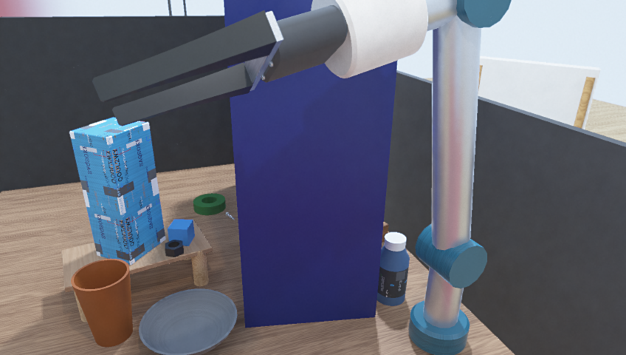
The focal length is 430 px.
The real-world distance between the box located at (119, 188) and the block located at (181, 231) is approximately 120 mm.
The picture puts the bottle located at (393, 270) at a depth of 613 mm.
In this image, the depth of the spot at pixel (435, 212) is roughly 494 mm.
